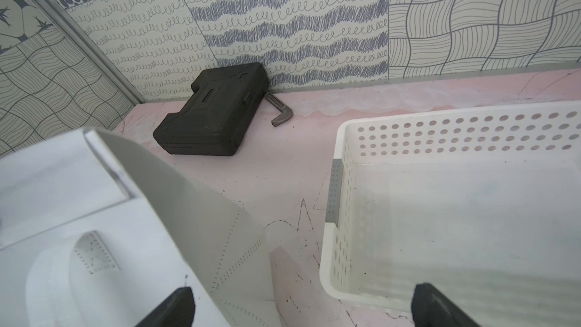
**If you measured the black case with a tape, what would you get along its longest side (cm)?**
25.5 centimeters.

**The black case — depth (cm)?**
47.9 centimeters.

